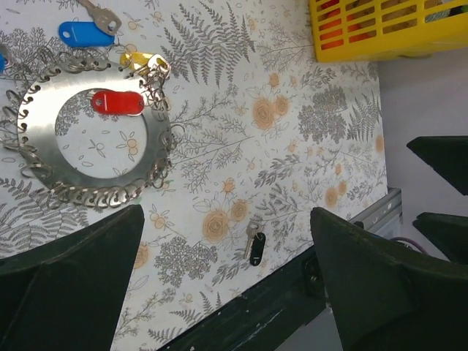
> Is the claim 'the red key at pixel (106,102) is not on the left side of the photo' correct? Format: JSON
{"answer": "no"}
> If someone wants the gripper to touch the silver key at pixel (106,20), which way, left or right, should they move it in the camera's view? Format: JSON
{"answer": "left"}
> A caption banner slides in from one edge of the photo. From which edge, top or bottom, must it come to cover the red key at pixel (106,102) before the blue tag at pixel (77,34)? Format: JSON
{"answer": "bottom"}
> After a vertical flip of this frame, where would the silver key at pixel (106,20) appear: left or right? Format: JSON
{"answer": "left"}
